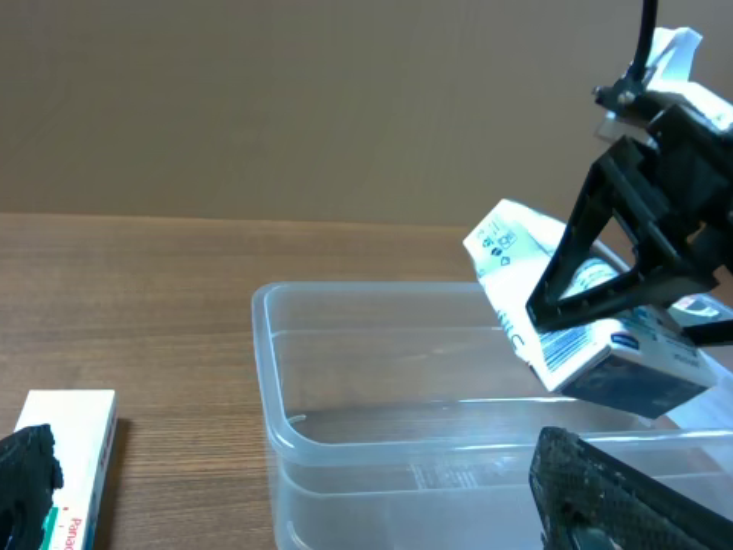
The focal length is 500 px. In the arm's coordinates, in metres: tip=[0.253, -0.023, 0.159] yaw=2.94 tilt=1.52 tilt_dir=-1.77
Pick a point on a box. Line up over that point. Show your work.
Box: pixel (623, 364)
Going straight down, the gripper lands: below the picture
Error right in the picture ≈ 0.143 m
Error up in the picture ≈ 0.099 m
Picture right, in the arm's axes = (cos(yaw), sin(yaw)) = (cos(2.94), sin(2.94)) = (-0.980, 0.200)
Picture up, in the arm's axes = (-sin(yaw), cos(yaw)) = (-0.200, -0.980)
Move = error right × picture right + error up × picture up = 0.143 × (-0.980, 0.200) + 0.099 × (-0.200, -0.980) = (-0.160, -0.068) m
Target = tip + move = (0.253, -0.023) + (-0.160, -0.068) = (0.093, -0.091) m
Distance to move = √((-0.160)² + (-0.068)²) = 0.174 m
Lined up before moving (within 0.02 m)? 0.174 ≥ 0.02, so no
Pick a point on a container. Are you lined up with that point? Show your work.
Container: pixel (410, 410)
Going straight down, the gripper lands: below the picture
Error right in the picture ≈ 0.097 m
Error up in the picture ≈ 0.198 m
Picture right, in the arm's axes = (cos(yaw), sin(yaw)) = (cos(2.94), sin(2.94)) = (-0.980, 0.200)
Picture up, in the arm's axes = (-sin(yaw), cos(yaw)) = (-0.200, -0.980)
Move = error right × picture right + error up × picture up = 0.097 × (-0.980, 0.200) + 0.198 × (-0.200, -0.980) = (-0.135, -0.175) m
Target = tip + move = (0.253, -0.023) + (-0.135, -0.175) = (0.118, -0.198) m
Distance to move = √((-0.135)² + (-0.175)²) = 0.221 m
Lined up (within 0.02 m)? 0.221 ≥ 0.02, so no
